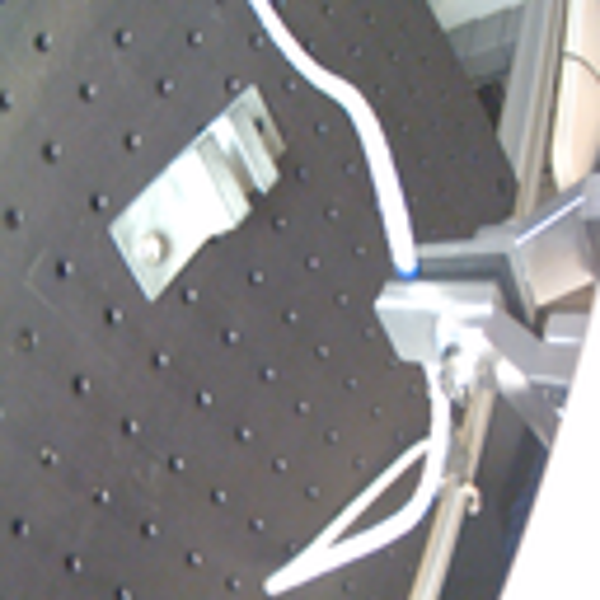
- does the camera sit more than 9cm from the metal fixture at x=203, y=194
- yes
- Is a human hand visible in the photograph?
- No, none is visible.
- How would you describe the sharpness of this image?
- The image is somewhat blurry, with soft edges and little fine detail.
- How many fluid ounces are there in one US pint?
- 16 US fluid ounces
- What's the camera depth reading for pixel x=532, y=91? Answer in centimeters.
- 46.6cm
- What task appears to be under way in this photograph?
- A gripper appears to be holding and manipulating a flexible white cord above a perforated dark surface.
